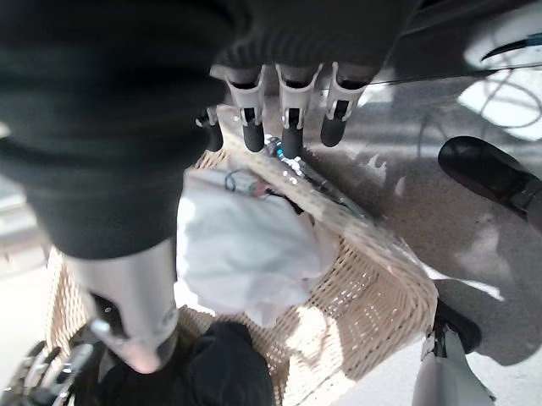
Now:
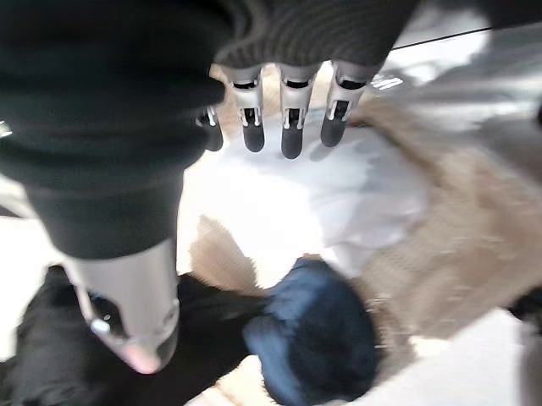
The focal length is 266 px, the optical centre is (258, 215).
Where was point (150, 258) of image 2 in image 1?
on the gripper
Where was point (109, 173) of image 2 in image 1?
on the gripper
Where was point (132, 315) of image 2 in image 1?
on the gripper
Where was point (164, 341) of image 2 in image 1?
on the gripper
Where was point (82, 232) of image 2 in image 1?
on the gripper
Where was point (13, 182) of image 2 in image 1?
on the gripper
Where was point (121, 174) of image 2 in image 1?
on the gripper
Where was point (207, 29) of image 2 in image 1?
on the gripper
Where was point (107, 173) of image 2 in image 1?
on the gripper
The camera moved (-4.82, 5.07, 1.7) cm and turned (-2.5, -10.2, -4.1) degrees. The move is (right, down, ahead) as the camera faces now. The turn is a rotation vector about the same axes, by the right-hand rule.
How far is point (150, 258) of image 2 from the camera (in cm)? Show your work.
Same point in image 1: it moves with the camera, so can't triangulate
Depth ≈ 7.6 cm
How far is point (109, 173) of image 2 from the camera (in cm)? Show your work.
Same point in image 1: it moves with the camera, so can't triangulate
Depth ≈ 5.6 cm
